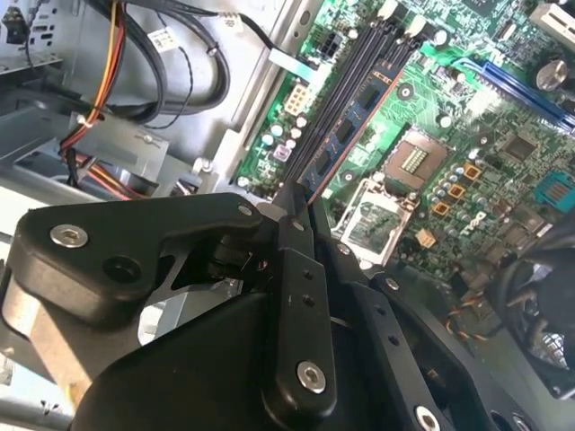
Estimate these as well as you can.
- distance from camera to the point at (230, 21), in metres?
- Approx. 0.217 m
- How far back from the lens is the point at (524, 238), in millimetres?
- Approx. 305 mm
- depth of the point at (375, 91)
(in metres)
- Approx. 0.142 m
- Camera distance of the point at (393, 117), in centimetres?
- Approx. 26.0 cm
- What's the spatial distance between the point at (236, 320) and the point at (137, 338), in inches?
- Approx. 0.8 in
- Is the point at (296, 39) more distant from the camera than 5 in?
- Yes
